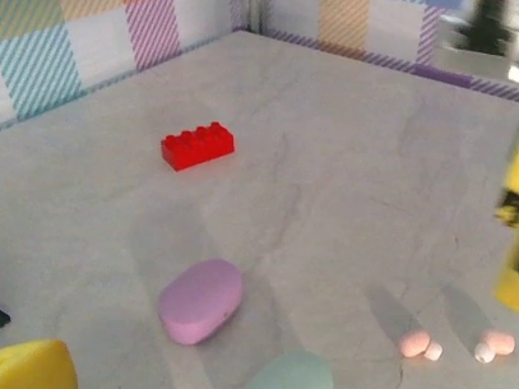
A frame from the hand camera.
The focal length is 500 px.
Q: Could you tell me the width of the red toy brick?
1. 50 mm
2. 82 mm
3. 136 mm
4. 30 mm
A: 4. 30 mm
Q: Could you tell me the width of the pink charging case?
1. 88 mm
2. 58 mm
3. 26 mm
4. 39 mm
A: 2. 58 mm
Q: Could you tell me how long the red toy brick is in the real world?
1. 68 mm
2. 47 mm
3. 32 mm
A: 1. 68 mm
